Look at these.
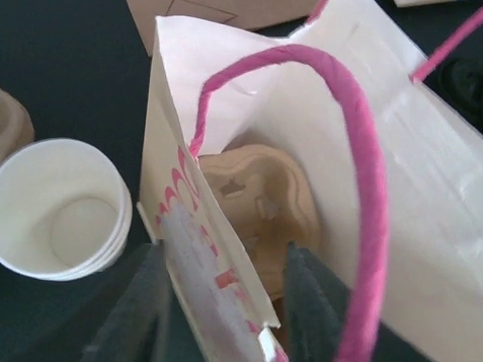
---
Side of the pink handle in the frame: right.
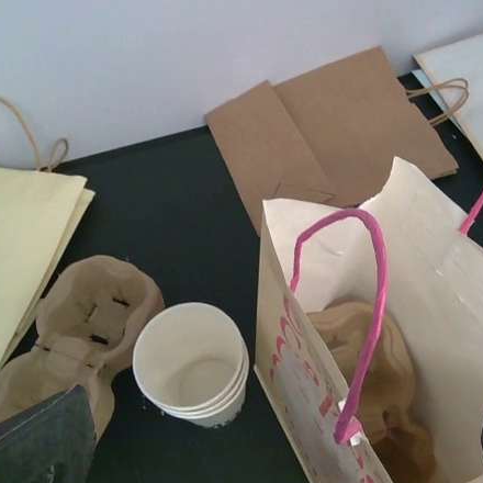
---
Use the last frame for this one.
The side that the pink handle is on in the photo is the right.
